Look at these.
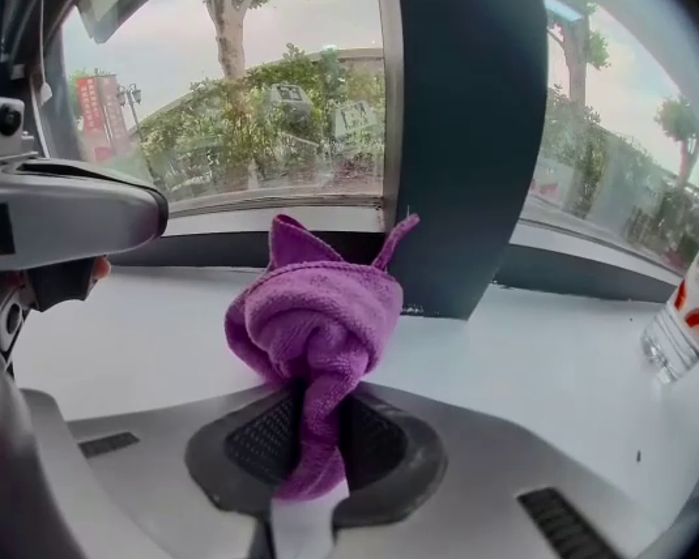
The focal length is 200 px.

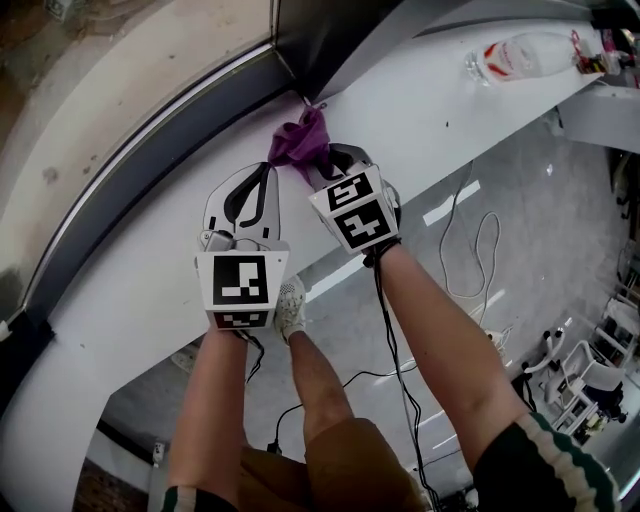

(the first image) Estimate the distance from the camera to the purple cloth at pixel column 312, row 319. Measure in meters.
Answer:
Its depth is about 0.083 metres.
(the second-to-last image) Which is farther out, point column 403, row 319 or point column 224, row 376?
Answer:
Probably point column 403, row 319.
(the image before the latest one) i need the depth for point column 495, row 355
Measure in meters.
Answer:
Maybe 0.136 metres.
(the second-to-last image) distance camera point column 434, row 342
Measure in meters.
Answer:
Approximately 0.147 metres.
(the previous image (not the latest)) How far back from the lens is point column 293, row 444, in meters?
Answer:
About 0.081 metres.
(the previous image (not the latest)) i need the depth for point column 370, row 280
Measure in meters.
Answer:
0.104 metres or so.
